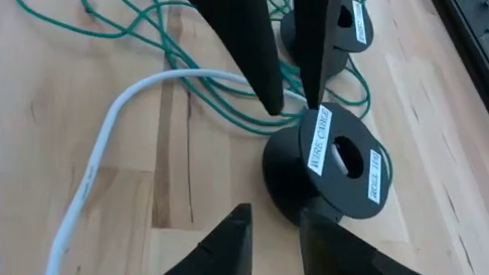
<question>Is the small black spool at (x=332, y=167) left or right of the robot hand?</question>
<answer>Right.</answer>
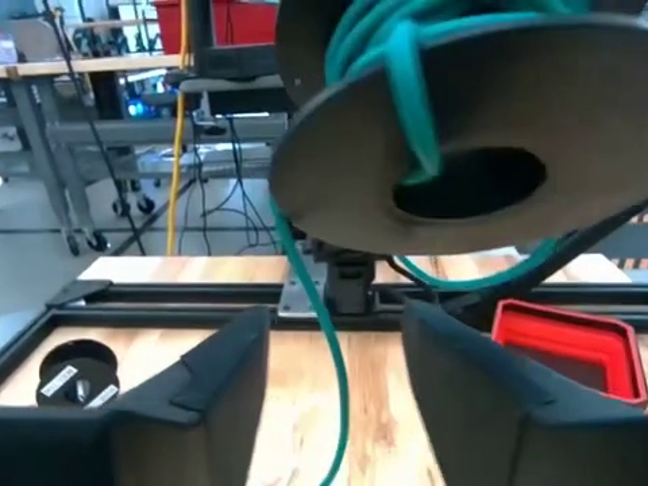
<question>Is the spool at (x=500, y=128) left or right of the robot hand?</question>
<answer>Right.</answer>
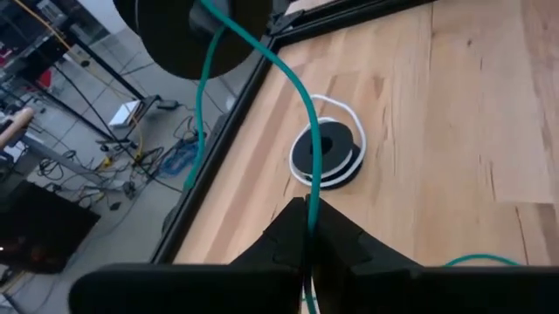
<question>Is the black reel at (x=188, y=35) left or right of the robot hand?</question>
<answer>Left.</answer>
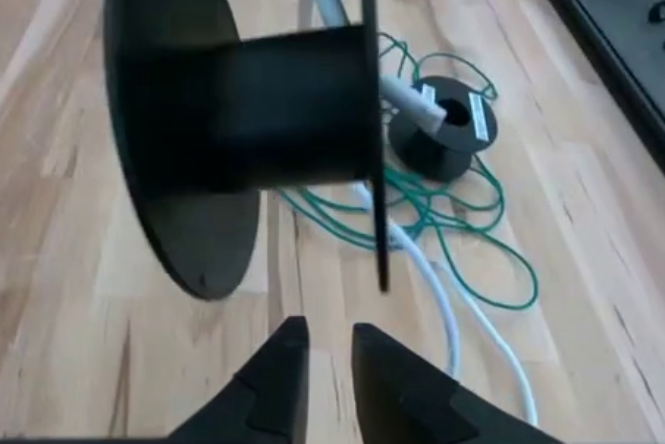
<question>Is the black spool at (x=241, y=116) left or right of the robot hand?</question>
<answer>Left.</answer>
